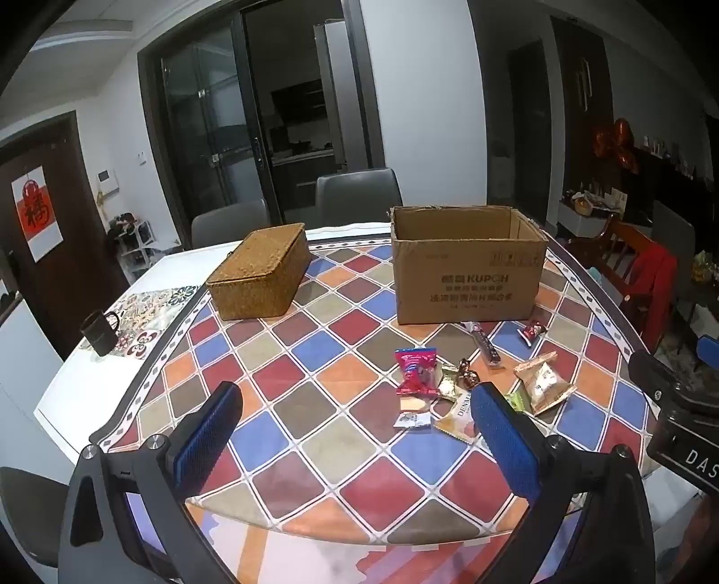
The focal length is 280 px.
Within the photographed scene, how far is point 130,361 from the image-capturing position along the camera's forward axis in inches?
18.17

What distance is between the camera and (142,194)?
60.83 inches

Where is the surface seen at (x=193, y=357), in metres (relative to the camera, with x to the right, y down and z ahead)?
(-0.307, 0.098, 0.452)

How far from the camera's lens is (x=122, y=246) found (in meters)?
1.59

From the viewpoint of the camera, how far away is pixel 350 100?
128.9 cm

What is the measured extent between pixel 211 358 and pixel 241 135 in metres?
1.62

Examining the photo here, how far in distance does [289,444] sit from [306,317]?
250mm

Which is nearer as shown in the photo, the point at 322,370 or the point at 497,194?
the point at 322,370

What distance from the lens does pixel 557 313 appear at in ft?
1.33

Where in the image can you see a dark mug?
(101,331)

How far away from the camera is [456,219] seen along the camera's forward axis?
462 millimetres

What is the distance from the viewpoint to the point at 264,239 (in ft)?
2.02

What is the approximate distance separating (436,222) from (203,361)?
491 mm

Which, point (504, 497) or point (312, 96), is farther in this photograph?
point (312, 96)

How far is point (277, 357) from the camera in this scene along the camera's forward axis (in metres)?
0.43

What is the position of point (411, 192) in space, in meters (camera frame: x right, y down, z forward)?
(0.318, -0.655, 1.479)

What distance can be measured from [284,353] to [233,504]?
0.25m

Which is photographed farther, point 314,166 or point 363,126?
point 314,166
